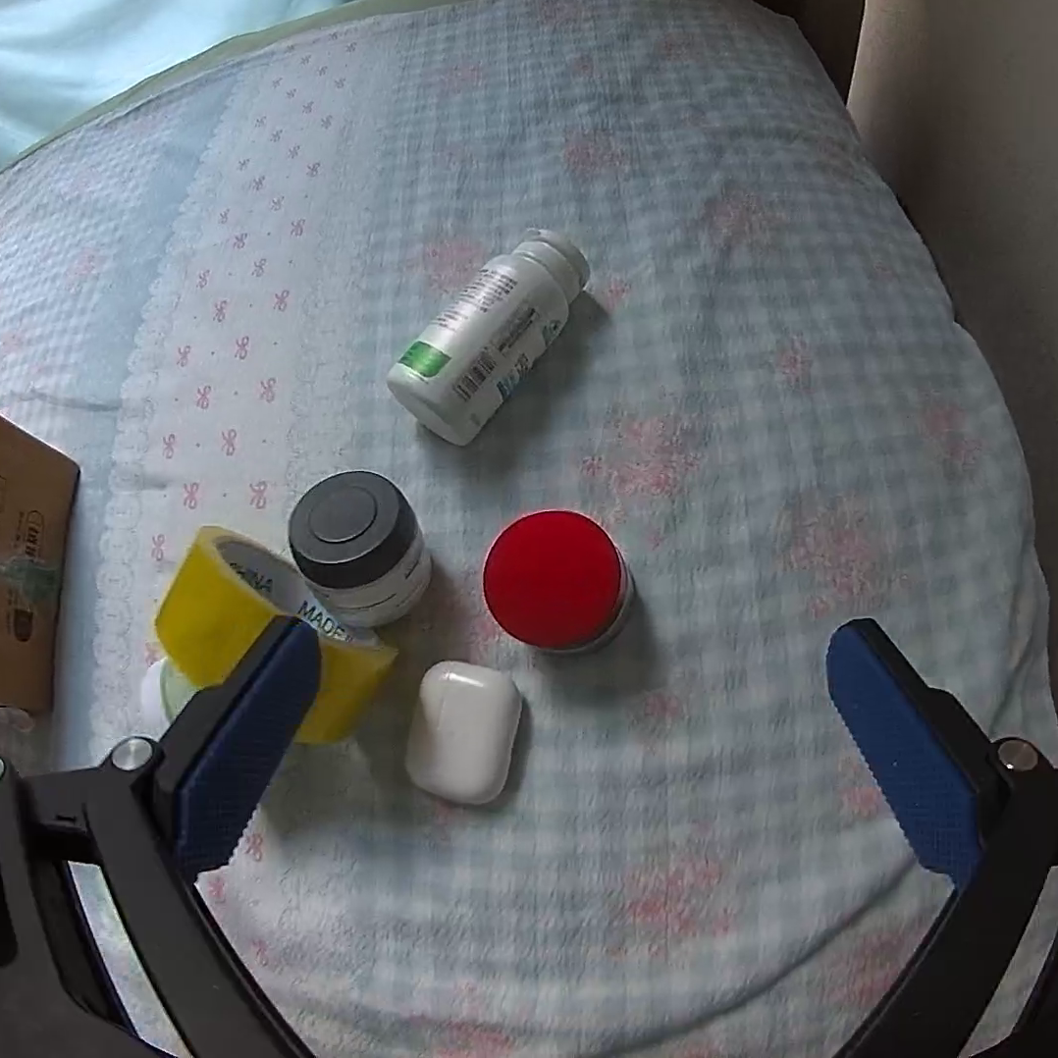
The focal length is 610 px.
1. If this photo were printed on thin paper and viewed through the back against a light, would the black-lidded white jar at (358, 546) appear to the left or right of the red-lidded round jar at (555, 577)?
right
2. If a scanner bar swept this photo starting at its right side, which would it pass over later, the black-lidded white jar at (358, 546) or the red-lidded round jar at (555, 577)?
the black-lidded white jar
